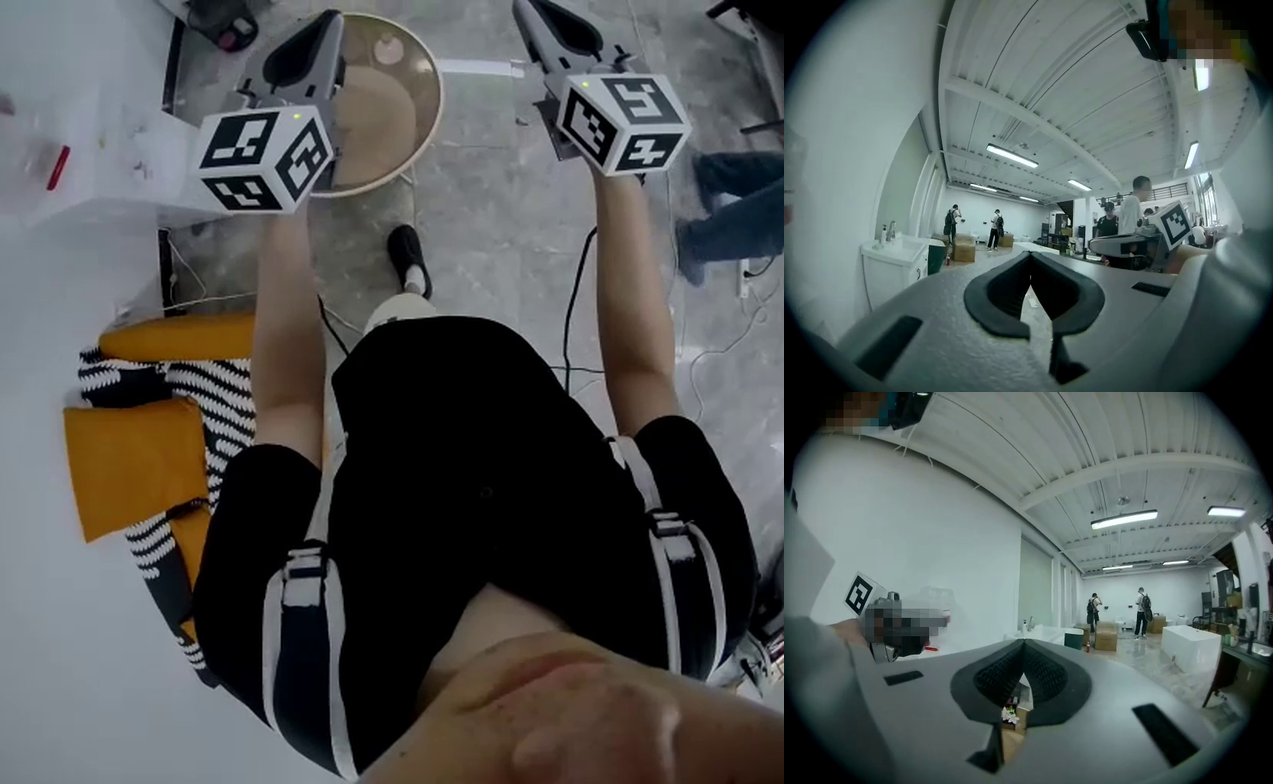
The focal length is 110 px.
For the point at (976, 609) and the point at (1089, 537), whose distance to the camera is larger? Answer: For the point at (976, 609) versus the point at (1089, 537), the deeper object is the point at (1089, 537).
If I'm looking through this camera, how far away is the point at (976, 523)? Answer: Measured from the camera, the point at (976, 523) is 1.27 m away.
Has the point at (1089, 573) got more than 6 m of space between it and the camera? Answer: no
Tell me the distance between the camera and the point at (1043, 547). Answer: The point at (1043, 547) sits 2.79 m from the camera.
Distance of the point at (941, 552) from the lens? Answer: The photo places the point at (941, 552) at a depth of 0.95 m.
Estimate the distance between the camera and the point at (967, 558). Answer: Measured from the camera, the point at (967, 558) is 1.16 m away.
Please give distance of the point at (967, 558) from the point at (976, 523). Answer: The real-world distance between the point at (967, 558) and the point at (976, 523) is approximately 0.48 m.
